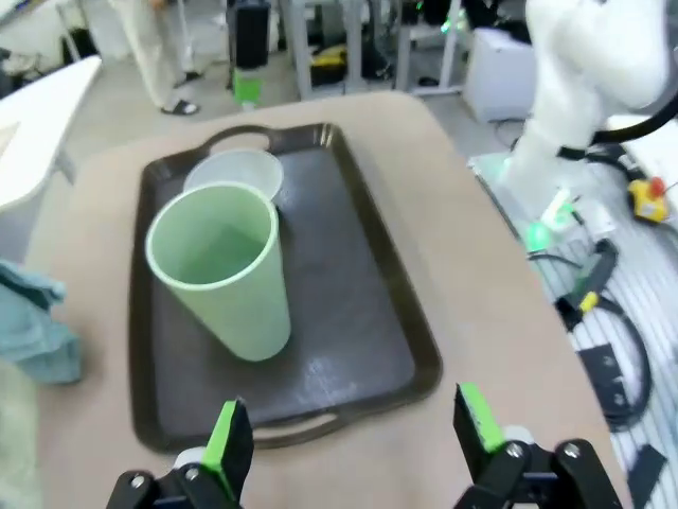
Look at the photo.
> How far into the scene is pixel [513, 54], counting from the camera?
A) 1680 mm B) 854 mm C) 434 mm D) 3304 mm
A) 1680 mm
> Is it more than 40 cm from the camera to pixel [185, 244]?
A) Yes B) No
B) No
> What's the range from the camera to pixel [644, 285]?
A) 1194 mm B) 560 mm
B) 560 mm
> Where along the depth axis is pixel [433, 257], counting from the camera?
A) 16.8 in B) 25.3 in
A) 16.8 in
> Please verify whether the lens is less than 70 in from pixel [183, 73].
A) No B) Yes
A) No
